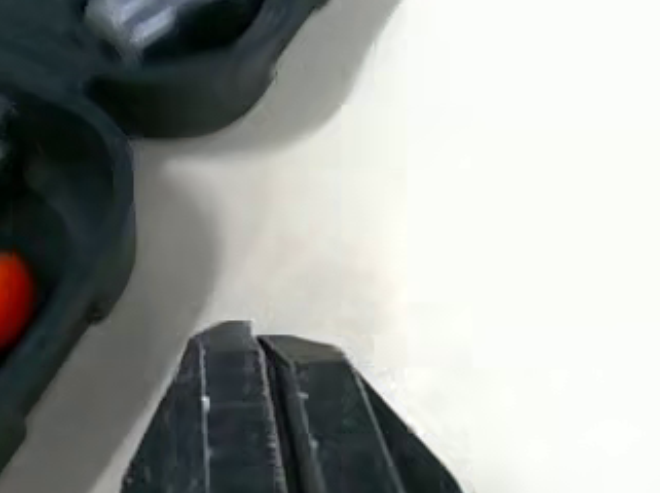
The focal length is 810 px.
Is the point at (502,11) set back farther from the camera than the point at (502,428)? yes
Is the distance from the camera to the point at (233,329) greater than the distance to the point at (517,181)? no
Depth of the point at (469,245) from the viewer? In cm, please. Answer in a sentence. Its depth is about 18.3 cm.
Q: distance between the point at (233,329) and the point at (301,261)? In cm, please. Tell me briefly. About 6.9 cm, straight-line.
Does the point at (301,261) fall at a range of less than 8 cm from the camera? no
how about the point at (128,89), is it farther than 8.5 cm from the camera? yes
